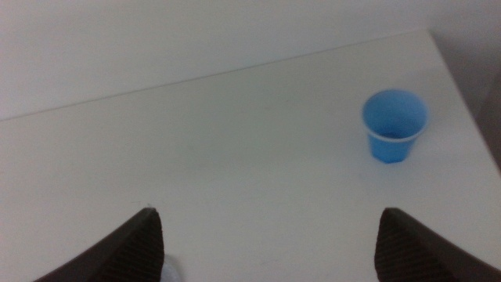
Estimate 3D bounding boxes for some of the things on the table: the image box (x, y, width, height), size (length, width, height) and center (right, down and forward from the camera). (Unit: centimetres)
blue plastic cup: [362, 89, 67, 75], [6.6, 6.2, 7.3], [16.7, -1.0, 42.2] cm

